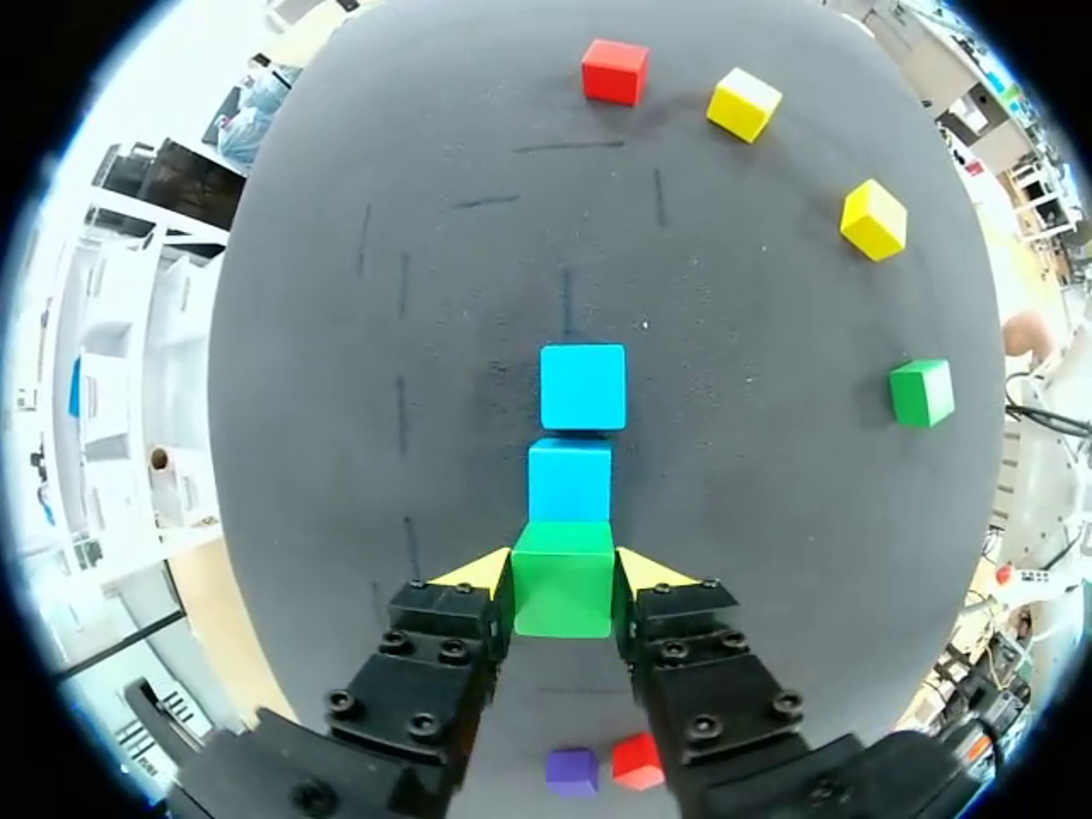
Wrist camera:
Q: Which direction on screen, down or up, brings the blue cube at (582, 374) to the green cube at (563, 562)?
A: down
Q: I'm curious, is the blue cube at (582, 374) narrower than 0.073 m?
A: yep
